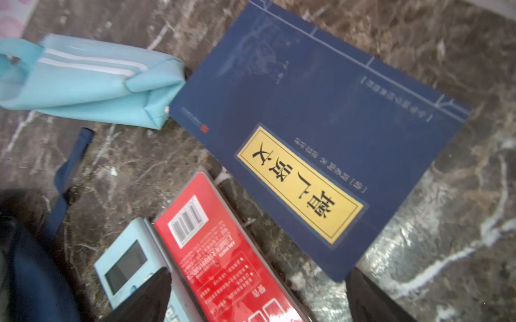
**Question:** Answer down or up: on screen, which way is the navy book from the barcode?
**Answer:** up

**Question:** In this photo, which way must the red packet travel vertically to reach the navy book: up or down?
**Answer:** up

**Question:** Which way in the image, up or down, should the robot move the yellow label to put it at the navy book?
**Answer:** up

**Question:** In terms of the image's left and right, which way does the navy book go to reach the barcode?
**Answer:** left

